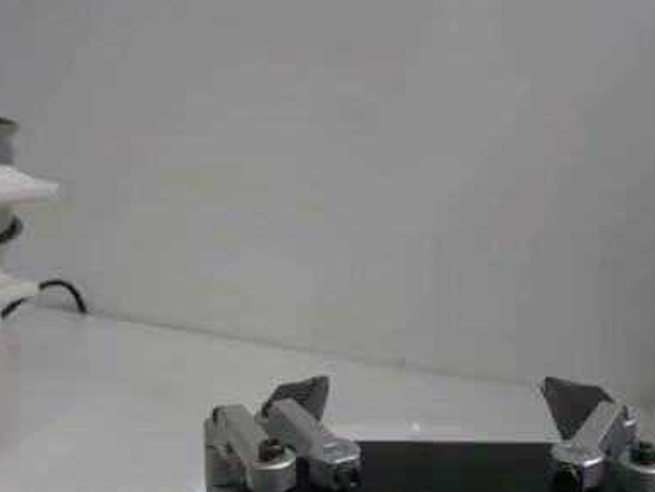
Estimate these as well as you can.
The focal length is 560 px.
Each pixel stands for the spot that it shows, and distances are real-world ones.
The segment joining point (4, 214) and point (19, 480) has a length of 17 cm.
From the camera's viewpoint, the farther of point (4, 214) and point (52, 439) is point (52, 439).
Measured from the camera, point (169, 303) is 66 cm away.
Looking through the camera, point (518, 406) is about 55 cm away.
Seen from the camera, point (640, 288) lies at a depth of 52 cm.
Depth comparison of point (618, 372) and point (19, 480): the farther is point (618, 372).
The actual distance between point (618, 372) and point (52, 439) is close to 51 cm.
